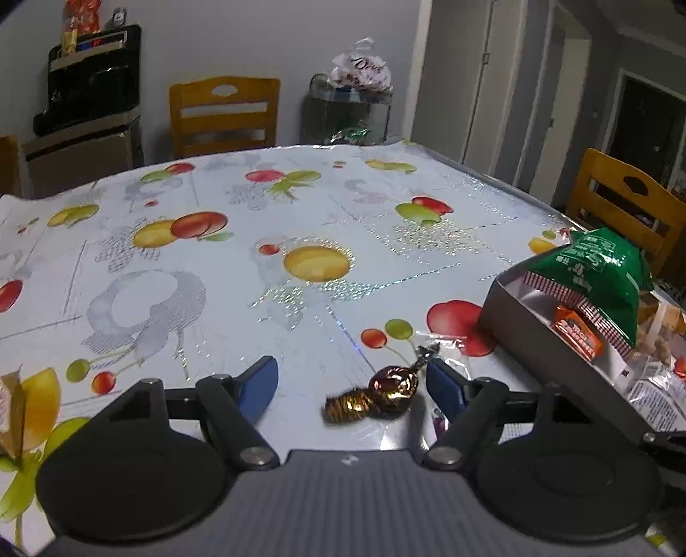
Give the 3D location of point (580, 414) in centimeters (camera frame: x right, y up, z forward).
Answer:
(6.3, -3.5, 6.5)

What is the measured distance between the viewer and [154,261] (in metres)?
0.24

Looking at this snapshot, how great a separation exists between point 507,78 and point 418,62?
852 millimetres

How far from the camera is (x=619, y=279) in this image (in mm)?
177

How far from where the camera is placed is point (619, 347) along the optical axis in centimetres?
16.9

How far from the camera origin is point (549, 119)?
2.44 meters

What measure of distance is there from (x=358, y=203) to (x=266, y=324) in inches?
8.52

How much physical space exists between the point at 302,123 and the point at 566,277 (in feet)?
4.49

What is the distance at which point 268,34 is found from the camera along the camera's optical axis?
3.181 feet

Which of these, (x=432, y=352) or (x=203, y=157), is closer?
(x=432, y=352)

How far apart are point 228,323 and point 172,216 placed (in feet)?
0.60

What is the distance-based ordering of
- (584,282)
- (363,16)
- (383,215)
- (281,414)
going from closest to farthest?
(281,414), (584,282), (383,215), (363,16)

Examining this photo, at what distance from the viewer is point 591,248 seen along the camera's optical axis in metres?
0.20

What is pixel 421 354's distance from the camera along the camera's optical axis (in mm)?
190

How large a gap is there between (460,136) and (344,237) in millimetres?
2345

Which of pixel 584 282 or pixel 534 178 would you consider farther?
pixel 534 178

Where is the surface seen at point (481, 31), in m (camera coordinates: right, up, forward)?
(0.969, 1.868, 1.629)

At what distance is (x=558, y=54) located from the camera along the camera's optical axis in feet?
6.39

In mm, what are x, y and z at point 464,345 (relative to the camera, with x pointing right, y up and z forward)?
(77, -39, 201)

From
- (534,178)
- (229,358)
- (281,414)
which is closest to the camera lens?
(281,414)

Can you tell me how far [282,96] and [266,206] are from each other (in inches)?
44.48

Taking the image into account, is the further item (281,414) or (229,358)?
(229,358)

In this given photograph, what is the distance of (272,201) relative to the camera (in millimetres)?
347
